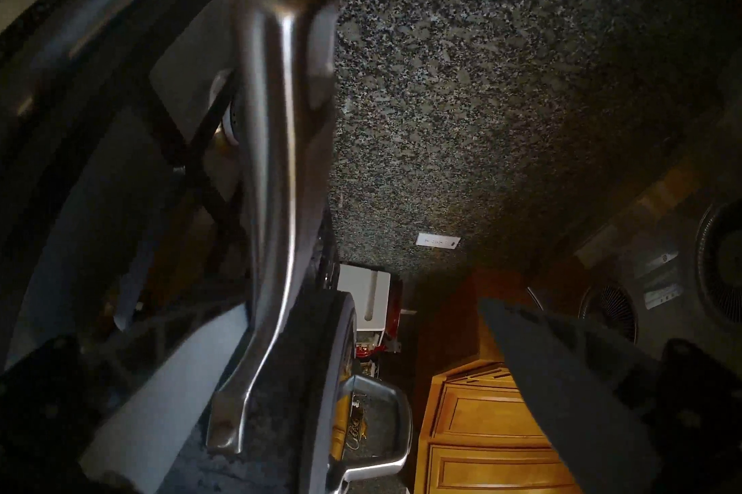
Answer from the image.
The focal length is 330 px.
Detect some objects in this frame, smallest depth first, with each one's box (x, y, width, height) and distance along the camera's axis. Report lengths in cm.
1. white wall outlet: [416, 232, 45, 17], 90.8 cm
2. white box: [338, 264, 52, 69], 107.0 cm

